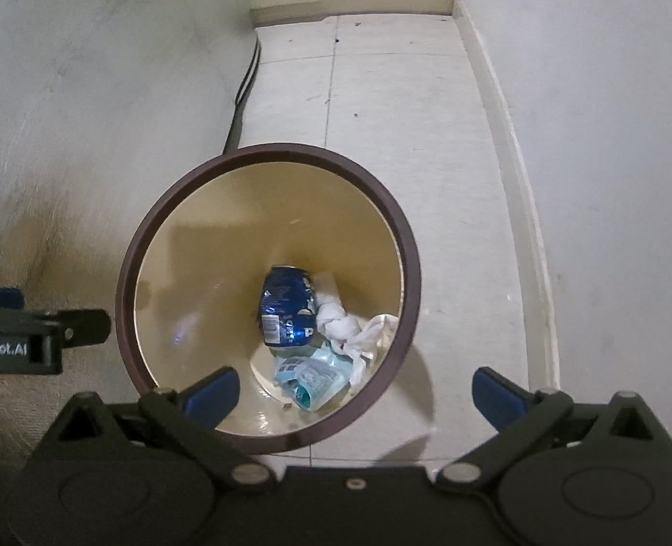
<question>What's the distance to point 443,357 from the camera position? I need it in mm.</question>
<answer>473 millimeters.</answer>
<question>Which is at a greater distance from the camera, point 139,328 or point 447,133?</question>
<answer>Point 447,133.</answer>
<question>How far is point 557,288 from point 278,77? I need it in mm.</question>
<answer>692 millimeters.</answer>
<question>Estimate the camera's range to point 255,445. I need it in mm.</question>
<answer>207 millimeters.</answer>
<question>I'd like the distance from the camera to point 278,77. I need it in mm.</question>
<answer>713 millimeters.</answer>
